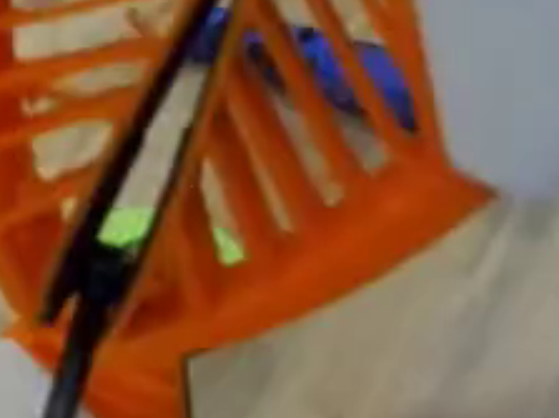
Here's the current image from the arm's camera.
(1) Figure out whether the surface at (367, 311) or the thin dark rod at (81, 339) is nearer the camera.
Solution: the thin dark rod at (81, 339)
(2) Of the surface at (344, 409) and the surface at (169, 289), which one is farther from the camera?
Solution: the surface at (344, 409)
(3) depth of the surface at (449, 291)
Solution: approx. 0.472 metres
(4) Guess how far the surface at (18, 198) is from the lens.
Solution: approx. 0.145 metres
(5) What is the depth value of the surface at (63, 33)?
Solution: approx. 0.641 metres
